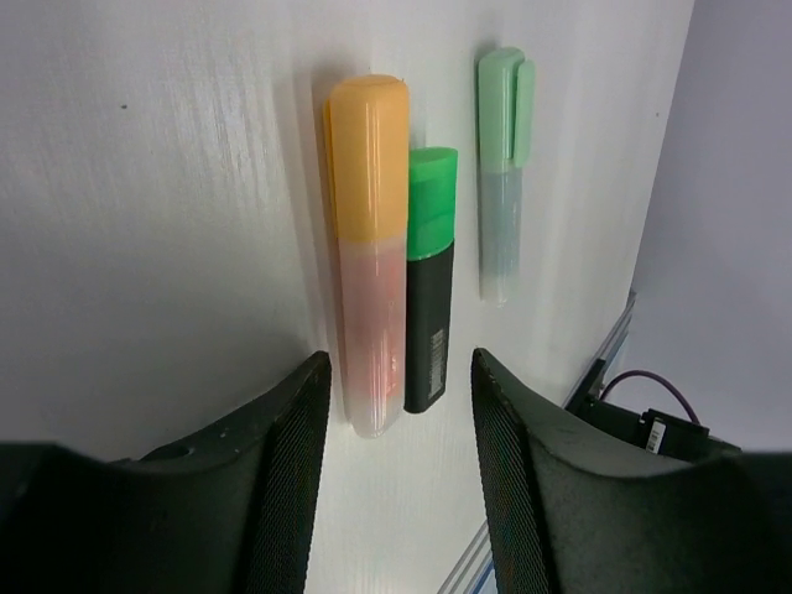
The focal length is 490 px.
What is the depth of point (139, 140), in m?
0.091
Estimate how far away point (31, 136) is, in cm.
7.7
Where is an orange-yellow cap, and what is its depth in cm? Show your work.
Location: (366, 110)
Edges: (365, 76), (371, 240)
Size in pixels = sqrt((371 - 365)**2 + (240 - 76)**2) = 164 px
True size ~ 4.2 cm
Distance from the camera = focal length * true size / size in pixels = 490 * 4.2 / 164 = 12.5 cm
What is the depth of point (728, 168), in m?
0.639
